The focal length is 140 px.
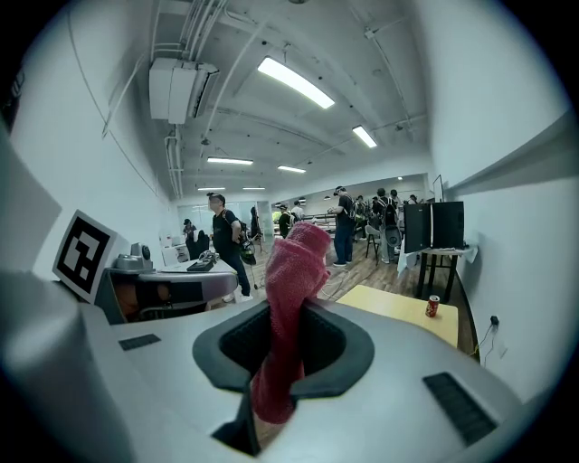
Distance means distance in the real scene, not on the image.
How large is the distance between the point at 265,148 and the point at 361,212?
355.8cm

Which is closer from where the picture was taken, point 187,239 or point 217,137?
point 187,239

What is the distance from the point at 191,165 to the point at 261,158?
2.734 meters

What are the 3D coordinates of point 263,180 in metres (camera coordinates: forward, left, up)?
(5.977, 1.113, 2.126)

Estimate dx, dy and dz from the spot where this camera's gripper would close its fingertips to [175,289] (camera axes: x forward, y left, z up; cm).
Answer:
(-0.2, 10.2, -0.8)

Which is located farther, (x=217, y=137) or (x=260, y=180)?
(x=260, y=180)

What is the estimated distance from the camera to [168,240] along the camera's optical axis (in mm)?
2504

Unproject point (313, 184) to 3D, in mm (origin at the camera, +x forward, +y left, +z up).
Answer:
(5908, -1127, 1933)

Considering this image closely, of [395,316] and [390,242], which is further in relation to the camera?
[390,242]

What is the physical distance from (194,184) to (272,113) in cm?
476.6

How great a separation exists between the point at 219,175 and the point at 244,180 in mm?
1194

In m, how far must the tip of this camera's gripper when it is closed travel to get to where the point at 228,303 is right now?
2.279

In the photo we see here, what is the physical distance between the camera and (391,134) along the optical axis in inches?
113.66

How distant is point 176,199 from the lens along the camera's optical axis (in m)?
4.936

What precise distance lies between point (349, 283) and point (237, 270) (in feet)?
5.952

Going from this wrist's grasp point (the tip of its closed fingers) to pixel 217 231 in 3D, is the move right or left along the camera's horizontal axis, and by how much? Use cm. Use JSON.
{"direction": "left", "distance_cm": 97.6}

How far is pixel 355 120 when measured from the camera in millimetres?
2661

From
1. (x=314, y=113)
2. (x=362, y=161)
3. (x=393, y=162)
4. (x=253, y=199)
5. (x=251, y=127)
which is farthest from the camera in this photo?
(x=253, y=199)

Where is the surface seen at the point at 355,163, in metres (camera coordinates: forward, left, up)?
(4.437, -2.434, 2.334)

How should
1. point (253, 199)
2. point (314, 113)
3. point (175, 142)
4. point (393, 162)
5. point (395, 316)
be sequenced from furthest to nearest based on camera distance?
point (253, 199) → point (393, 162) → point (314, 113) → point (175, 142) → point (395, 316)

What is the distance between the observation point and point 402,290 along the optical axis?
1.568 meters

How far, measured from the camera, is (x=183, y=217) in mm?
5103

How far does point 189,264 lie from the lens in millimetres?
1562

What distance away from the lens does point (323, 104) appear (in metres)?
1.632

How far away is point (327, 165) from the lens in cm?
523.9

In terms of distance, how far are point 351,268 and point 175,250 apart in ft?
12.841

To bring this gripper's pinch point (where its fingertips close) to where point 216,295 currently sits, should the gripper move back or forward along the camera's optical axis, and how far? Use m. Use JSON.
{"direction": "forward", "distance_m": 0.022}
